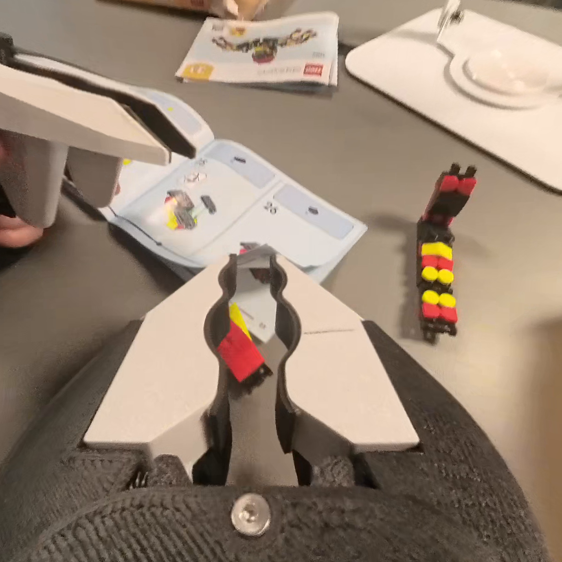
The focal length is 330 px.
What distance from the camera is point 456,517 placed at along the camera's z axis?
5.5cm

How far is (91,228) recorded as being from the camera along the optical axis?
0.676ft

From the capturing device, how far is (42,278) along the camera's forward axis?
0.610ft

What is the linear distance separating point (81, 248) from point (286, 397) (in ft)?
0.609

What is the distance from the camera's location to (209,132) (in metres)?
0.243

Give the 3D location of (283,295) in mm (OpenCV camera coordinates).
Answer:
(0, 5, 106)

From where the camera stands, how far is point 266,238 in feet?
0.668

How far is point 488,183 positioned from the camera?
239mm

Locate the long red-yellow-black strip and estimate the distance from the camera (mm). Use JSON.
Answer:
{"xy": [437, 268], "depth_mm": 193}

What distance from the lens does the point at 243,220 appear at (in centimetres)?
20.8

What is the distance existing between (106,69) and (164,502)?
0.370m

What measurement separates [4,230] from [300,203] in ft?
0.567

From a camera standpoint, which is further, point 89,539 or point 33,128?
point 33,128

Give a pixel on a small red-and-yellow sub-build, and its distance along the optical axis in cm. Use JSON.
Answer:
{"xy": [238, 344], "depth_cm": 15.4}

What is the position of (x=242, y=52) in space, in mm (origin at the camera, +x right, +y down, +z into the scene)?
(-39, -213, 308)

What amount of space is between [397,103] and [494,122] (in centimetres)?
7.3

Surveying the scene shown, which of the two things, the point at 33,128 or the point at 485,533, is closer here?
the point at 485,533

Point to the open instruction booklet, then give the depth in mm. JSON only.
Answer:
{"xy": [235, 209], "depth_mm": 212}

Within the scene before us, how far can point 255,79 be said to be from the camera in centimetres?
28.5
